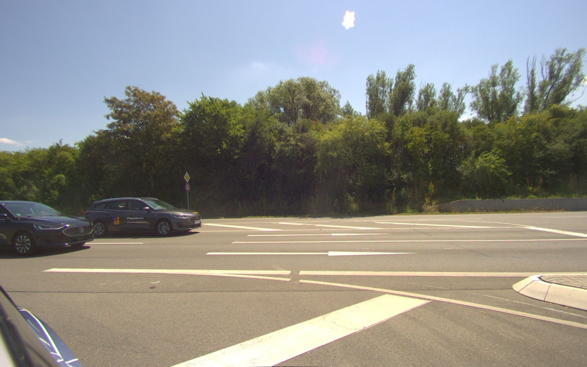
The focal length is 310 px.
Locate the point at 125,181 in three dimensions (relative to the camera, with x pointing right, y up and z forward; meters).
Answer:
(-15.29, 0.08, 28.50)

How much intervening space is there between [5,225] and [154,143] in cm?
1610

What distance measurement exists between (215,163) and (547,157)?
24892 mm

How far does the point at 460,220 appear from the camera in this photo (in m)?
15.1

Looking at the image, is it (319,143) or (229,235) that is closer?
(229,235)

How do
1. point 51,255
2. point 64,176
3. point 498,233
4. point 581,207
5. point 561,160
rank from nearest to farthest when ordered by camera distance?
point 51,255, point 498,233, point 581,207, point 561,160, point 64,176

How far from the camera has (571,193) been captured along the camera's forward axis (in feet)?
68.6

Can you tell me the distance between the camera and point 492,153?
911 inches

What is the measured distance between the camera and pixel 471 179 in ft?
73.3

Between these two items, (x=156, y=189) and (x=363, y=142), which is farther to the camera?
(x=156, y=189)

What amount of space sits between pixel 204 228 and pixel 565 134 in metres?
26.6

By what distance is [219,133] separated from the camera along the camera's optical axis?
25749 millimetres

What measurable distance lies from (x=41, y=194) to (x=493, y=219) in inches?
1374

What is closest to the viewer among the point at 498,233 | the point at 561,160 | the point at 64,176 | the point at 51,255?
the point at 51,255

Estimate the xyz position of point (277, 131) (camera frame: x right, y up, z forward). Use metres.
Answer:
(-0.96, 4.14, 25.77)

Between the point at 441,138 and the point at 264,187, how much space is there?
14.3 m

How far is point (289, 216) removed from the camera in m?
22.3

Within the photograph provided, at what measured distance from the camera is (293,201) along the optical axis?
77.5ft

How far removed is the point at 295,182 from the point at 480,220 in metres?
13.9

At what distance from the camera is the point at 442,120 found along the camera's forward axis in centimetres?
2459

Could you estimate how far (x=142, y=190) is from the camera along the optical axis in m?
25.5

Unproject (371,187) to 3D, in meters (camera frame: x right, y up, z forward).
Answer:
(6.16, -0.38, 22.83)
